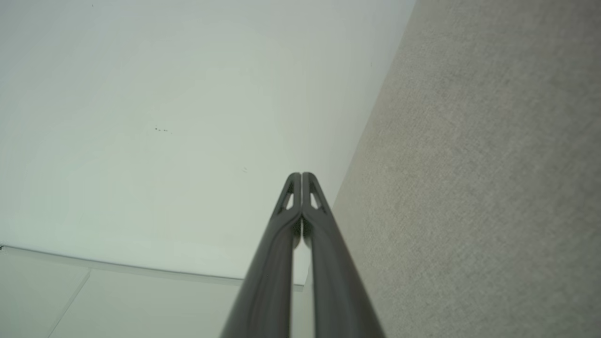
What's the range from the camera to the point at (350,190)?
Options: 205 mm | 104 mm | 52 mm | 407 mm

407 mm

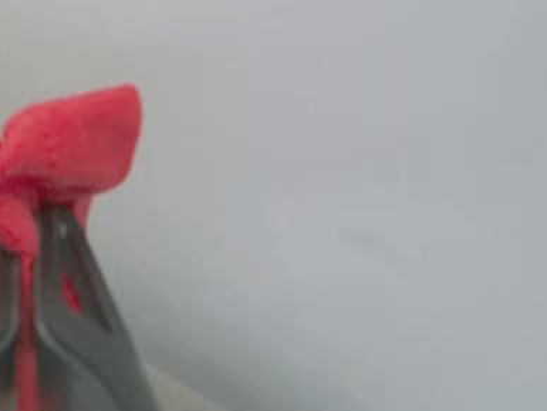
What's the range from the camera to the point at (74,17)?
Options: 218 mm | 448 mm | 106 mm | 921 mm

448 mm

